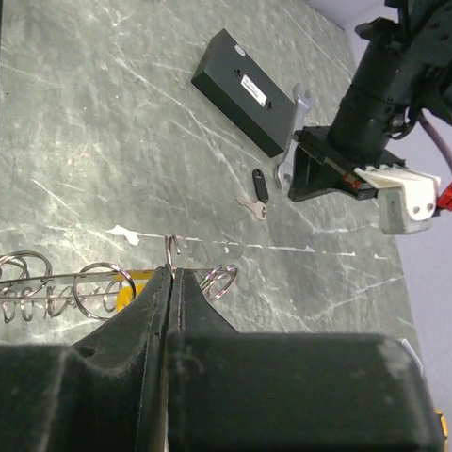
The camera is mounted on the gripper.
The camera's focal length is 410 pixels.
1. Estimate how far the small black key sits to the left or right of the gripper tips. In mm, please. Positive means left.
-95
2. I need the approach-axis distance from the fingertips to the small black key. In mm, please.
305
